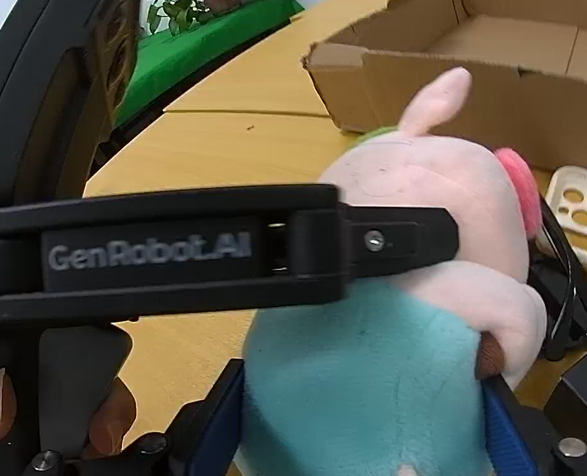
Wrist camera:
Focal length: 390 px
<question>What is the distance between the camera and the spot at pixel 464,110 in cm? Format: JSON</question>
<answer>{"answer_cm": 23.5}</answer>
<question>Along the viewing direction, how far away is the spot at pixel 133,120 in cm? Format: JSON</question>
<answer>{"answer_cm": 101.4}</answer>
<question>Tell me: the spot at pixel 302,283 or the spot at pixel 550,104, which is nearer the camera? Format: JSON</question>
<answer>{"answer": "spot at pixel 302,283"}</answer>
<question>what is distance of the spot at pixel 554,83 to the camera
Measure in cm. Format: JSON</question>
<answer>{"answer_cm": 17.2}</answer>
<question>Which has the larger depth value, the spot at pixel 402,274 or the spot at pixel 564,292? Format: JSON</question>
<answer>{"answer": "spot at pixel 564,292"}</answer>
